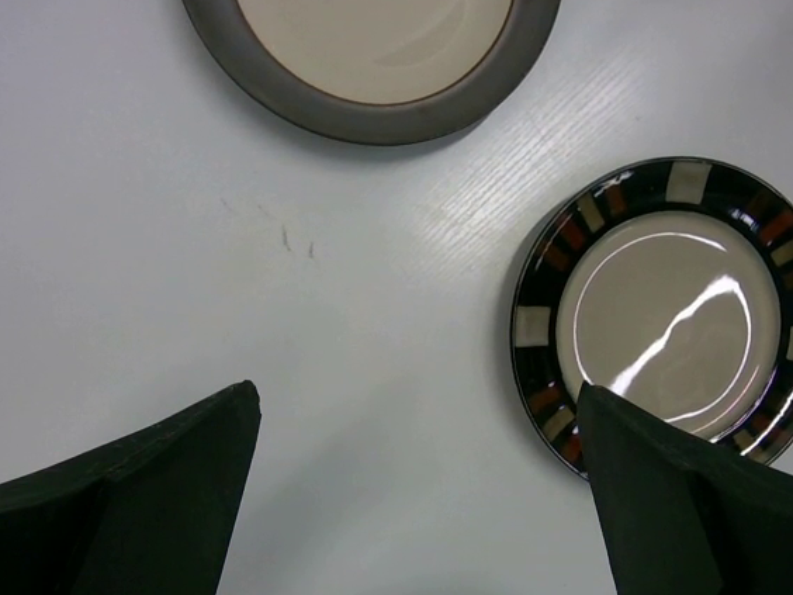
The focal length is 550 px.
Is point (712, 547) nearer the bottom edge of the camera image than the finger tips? Yep.
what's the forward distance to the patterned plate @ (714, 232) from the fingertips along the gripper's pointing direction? Around 198 millimetres forward.
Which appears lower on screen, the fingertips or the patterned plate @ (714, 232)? In the photo, the fingertips appear lower than the patterned plate @ (714, 232).
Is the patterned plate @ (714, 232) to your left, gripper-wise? Nope
